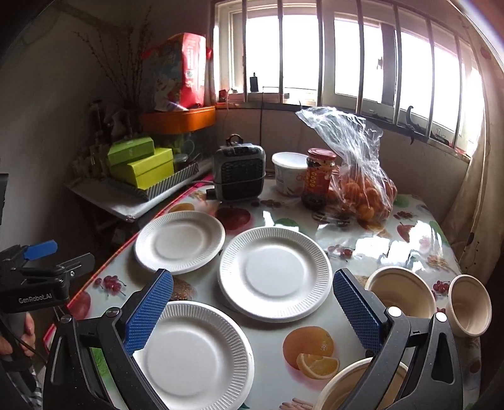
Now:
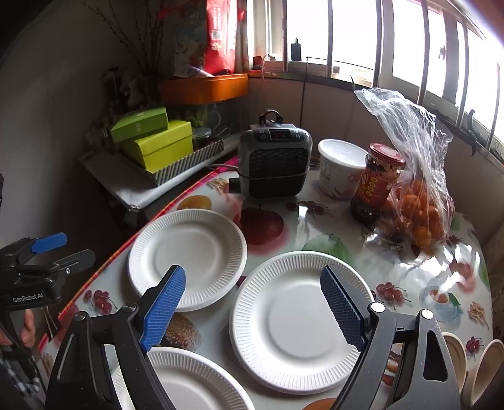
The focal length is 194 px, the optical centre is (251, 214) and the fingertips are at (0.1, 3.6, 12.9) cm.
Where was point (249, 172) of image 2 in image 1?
[221, 179]
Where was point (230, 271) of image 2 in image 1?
[214, 246]
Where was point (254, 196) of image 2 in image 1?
[226, 198]
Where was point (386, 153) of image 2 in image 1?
[320, 153]
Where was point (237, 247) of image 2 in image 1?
[218, 231]
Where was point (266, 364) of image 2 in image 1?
[250, 304]
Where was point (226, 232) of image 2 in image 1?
[208, 223]
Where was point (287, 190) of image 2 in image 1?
[251, 192]
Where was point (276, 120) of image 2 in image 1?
[238, 142]
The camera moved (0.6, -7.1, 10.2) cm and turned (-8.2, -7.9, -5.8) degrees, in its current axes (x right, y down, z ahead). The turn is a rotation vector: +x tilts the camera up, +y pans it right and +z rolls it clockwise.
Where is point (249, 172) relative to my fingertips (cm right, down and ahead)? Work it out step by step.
Same point in image 1: (221, 179)
Lens distortion: small
Without the rotation = (221, 179) rotated by (8.2, 7.9, 5.8) degrees = (253, 148)
Disparity in y = 148 - 172 = -24 px
Pixels from centre = 148 - 214 = -66 px
Depth = (focal length · move down - pixels from centre · move ahead) / disparity = (194 · (-7.1) - (-66) · 10.2) / (-24) = (-1377.4 - (-673.2)) / (-24) = -704.2 / (-24) = 29.3 cm
Right of the camera = (x - centre x) · depth / focal length = (249 - 251) · 29.3 / 194 = -0.3 cm
Down from the camera = (y - centre y) · depth / focal length = (172 - 214) · 29.3 / 194 = -6.3 cm
Offset = (right, down, depth) - fingertips = (-0.3, -6.3, 29.3) - (0.1, 3.6, 12.9) = (-0.4, -9.9, 16.4) cm
Would the fingertips close on that exact spot? no
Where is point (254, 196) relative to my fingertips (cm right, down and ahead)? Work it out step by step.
Same point in image 1: (226, 198)
Lens distortion: small
Without the rotation = (226, 198) rotated by (8.2, 7.9, 5.8) degrees = (256, 169)
Disparity in y = 169 - 196 = -27 px
Pixels from centre = 169 - 214 = -45 px
Depth = (focal length · move down - pixels from centre · move ahead) / disparity = (194 · (-7.1) - (-45) · 10.2) / (-27) = (-1377.4 - (-459)) / (-27) = -918.4 / (-27) = 34.0 cm
Right of the camera ≈ 0.6 cm
Down from the camera ≈ -3.3 cm
Offset = (right, down, depth) - fingertips = (0.6, -3.3, 34.0) - (0.1, 3.6, 12.9) = (0.5, -6.9, 21.1) cm
Would the fingertips close on that exact spot? no
